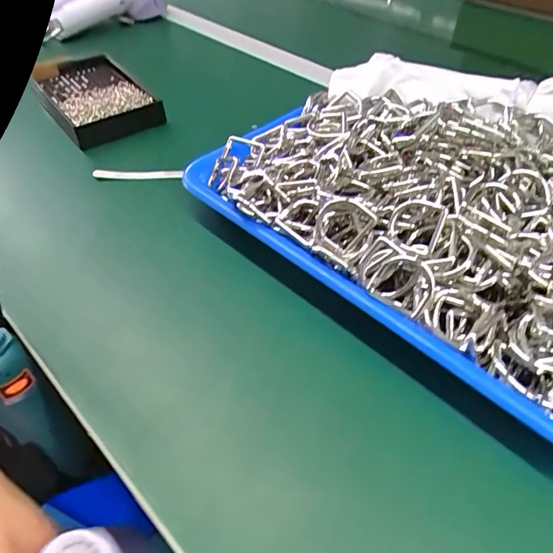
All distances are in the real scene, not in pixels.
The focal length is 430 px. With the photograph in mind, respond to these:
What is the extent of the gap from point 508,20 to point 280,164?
0.556 metres

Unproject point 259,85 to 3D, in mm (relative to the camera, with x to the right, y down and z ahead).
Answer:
(-21, -230, 523)

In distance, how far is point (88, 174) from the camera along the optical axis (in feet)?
1.354

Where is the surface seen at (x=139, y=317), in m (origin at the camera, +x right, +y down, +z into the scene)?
(-0.142, 0.042, 0.447)

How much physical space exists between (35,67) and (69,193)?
148 mm

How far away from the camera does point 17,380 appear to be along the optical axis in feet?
0.882

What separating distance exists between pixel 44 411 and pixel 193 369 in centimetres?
16.1

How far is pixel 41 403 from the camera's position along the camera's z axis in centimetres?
30.5

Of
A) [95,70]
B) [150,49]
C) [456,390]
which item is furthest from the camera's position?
[150,49]

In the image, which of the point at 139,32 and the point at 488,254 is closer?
the point at 488,254

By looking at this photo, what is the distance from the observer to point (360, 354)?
0.924ft

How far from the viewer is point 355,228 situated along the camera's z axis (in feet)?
0.954

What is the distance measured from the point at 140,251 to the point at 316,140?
20.1 cm

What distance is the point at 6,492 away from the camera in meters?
0.330

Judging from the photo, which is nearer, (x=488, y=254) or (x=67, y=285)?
(x=488, y=254)

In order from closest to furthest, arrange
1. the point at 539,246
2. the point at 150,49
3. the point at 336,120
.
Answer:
the point at 539,246 → the point at 336,120 → the point at 150,49

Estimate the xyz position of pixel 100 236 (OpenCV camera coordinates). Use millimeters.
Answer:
(-176, -40, 434)

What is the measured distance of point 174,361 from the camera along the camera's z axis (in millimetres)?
456

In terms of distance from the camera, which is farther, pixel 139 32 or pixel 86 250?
pixel 139 32

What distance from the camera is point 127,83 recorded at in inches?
17.79

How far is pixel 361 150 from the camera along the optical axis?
31.2 centimetres

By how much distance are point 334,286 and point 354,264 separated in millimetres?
19

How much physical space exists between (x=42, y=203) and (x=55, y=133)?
0.241 ft
